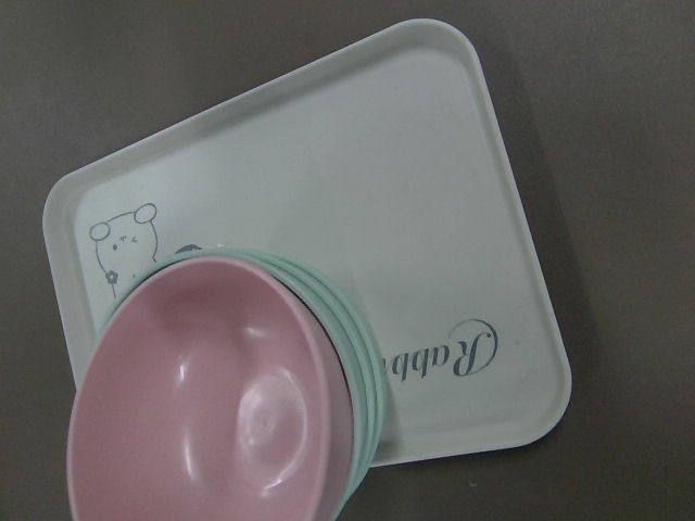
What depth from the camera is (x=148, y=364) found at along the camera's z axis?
0.810 ft

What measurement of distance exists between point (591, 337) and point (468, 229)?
0.256ft

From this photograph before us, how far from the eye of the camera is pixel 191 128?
1.033 feet

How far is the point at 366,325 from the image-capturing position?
0.912ft

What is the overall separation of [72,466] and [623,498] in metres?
0.255

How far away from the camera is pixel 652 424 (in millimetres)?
232

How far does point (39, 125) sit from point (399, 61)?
0.271m

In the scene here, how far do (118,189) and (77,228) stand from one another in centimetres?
4.5

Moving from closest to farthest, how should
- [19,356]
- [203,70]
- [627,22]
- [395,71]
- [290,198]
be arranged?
[627,22], [395,71], [290,198], [203,70], [19,356]

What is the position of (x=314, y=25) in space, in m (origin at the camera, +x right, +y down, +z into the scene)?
(-0.020, -0.135, 0.290)

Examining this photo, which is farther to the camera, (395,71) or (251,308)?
(395,71)

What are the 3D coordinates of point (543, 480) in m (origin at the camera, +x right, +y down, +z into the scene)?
(0.096, 0.110, 0.248)

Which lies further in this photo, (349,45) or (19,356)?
(19,356)

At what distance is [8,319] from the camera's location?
0.380 m

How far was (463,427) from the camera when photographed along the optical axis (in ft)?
0.850

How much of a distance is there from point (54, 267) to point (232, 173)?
15.3cm

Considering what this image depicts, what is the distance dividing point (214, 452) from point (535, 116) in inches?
9.23

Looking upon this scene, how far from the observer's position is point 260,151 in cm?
30.2

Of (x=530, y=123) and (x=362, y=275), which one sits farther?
(x=362, y=275)

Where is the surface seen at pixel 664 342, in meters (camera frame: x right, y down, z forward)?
(0.145, 0.038, 0.230)

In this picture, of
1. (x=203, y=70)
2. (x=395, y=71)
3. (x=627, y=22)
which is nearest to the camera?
(x=627, y=22)

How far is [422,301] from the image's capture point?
0.267 meters

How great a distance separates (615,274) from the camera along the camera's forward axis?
237 millimetres
